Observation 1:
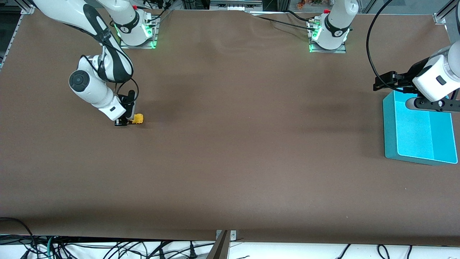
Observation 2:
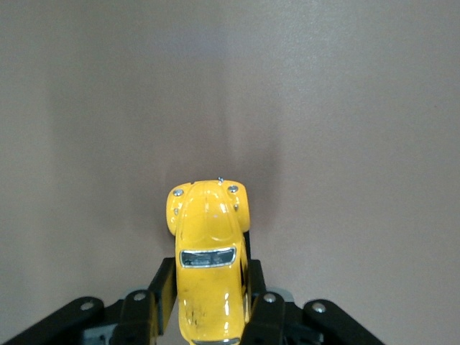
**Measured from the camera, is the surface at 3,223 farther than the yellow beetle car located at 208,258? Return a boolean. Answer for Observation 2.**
true

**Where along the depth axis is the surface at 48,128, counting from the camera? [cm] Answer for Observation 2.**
17.3 cm

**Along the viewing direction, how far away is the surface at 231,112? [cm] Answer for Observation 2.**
17.0 cm

